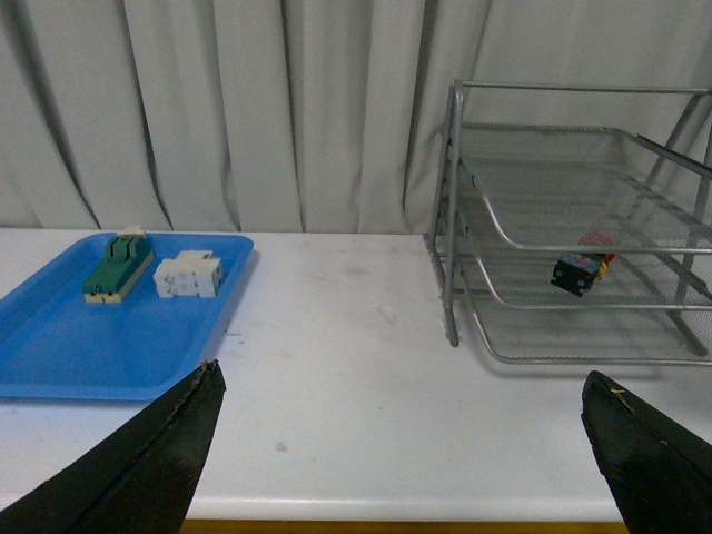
The side-to-side move that centers the gripper on the rack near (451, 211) is 10cm to the right.
The fingertips would come level with the rack after a forward move of 40cm.
